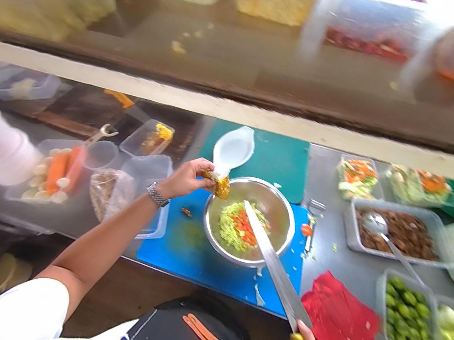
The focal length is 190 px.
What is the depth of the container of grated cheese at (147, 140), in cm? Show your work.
Edges: (131, 156), (166, 124)
Physical span parallel to the image plane ≈ 17.5 cm
Span in pixels = sqrt((166 - 131)^2 + (156 - 124)^2) = 47 px
Depth = focal length * physical span / span in pixels = 190 * 17.5 / 47 = 70.7 cm
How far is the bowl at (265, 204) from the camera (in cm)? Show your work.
Edges: (203, 222), (294, 222)
Physical span parallel to the image plane ≈ 26.0 cm
Span in pixels = 294 - 203 = 91 px
Depth = focal length * physical span / span in pixels = 190 * 26.0 / 91 = 54.3 cm
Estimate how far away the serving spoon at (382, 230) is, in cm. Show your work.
Edges: (362, 218), (428, 287)
Physical span parallel to the image plane ≈ 26.8 cm
Span in pixels = sqrt((428 - 362)^2 + (287 - 218)^2) = 95 px
Depth = focal length * physical span / span in pixels = 190 * 26.8 / 95 = 53.6 cm
